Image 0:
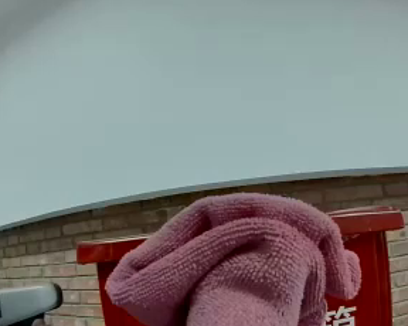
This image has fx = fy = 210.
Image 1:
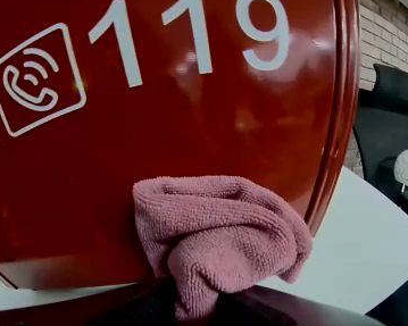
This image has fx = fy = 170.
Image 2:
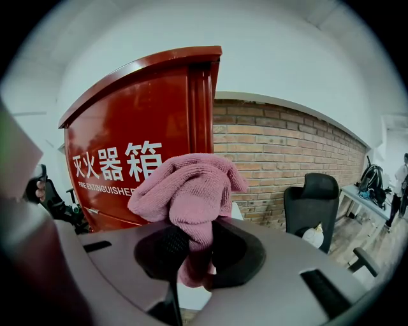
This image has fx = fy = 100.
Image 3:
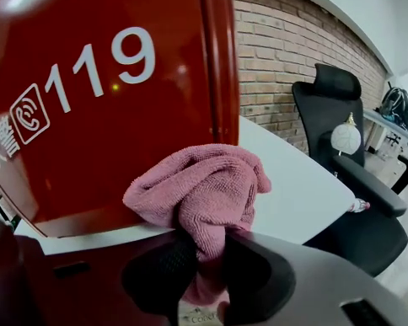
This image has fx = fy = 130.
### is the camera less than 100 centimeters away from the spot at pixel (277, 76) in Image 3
Yes

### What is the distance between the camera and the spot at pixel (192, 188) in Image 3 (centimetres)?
The depth is 8.4 centimeters.

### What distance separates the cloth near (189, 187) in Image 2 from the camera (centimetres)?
About 7.7 centimeters from the camera.

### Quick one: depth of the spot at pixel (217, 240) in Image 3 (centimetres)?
Roughly 7.3 centimeters.

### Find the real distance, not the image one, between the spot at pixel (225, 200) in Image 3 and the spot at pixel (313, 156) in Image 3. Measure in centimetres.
I'd say 64.6 centimeters.

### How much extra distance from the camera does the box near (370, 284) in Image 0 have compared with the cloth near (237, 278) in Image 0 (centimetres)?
About 8.8 centimeters further away.

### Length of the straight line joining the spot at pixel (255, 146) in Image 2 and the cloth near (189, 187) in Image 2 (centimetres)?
Estimated: 58.9 centimeters.

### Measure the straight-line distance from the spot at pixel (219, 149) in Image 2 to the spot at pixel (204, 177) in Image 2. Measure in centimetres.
Approximately 51.3 centimeters.

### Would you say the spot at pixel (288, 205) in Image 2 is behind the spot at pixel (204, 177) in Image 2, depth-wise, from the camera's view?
Yes

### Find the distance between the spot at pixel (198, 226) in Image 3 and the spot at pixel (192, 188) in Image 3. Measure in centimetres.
~2.5 centimeters

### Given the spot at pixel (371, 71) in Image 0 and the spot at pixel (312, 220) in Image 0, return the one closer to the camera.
The spot at pixel (312, 220) in Image 0 is closest.

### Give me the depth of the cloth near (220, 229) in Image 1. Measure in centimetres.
The depth is 8.2 centimeters.

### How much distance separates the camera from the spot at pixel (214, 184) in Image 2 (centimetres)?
Somewhere near 7.7 centimeters.

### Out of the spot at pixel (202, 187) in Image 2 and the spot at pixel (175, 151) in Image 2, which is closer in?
Should be the spot at pixel (202, 187) in Image 2.

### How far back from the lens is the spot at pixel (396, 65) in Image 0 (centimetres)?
63.2 centimeters, roughly.

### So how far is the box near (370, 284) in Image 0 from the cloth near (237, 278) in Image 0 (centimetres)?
approx 20.0 centimeters

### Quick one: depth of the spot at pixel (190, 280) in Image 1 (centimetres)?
Depth: 7.0 centimeters.

